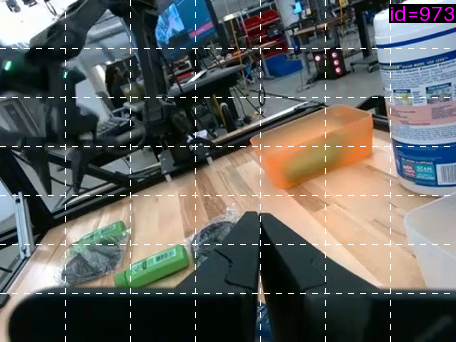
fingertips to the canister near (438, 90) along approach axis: 22 cm
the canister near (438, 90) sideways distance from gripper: 20 cm to the right
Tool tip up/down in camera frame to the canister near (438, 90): up
